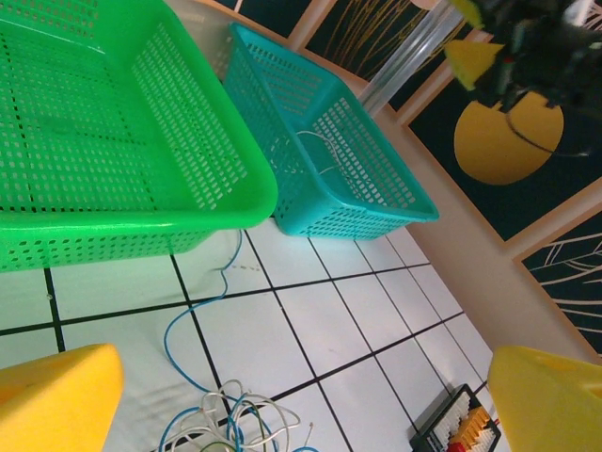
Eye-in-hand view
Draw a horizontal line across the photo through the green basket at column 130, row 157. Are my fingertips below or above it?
below
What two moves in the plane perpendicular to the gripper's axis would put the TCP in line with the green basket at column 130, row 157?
0.177 m to the left; 0.032 m down
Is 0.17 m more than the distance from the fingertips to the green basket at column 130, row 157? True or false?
false
